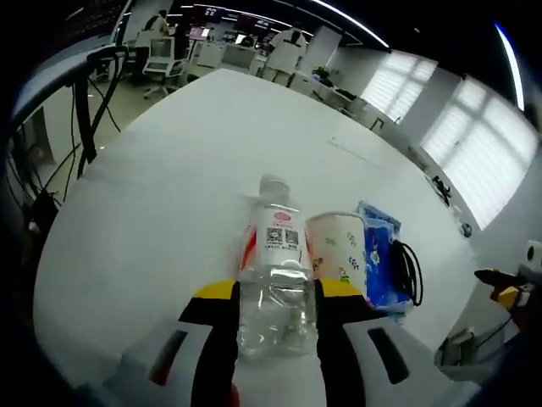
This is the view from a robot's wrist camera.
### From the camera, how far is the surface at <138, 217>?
143 mm

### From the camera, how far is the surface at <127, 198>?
147 mm

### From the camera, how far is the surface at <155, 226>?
146 mm

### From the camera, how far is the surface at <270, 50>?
1953 mm

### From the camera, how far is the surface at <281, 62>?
2006 mm

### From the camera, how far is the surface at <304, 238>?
141 mm

